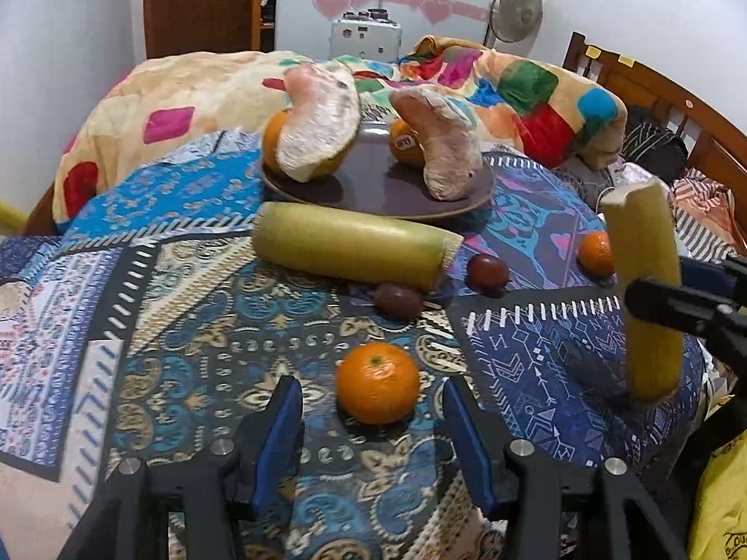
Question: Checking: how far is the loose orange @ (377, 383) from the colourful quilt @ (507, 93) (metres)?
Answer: 0.803 metres.

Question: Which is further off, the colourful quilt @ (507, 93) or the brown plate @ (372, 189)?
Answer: The colourful quilt.

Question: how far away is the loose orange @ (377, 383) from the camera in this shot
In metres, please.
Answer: 0.117 metres.

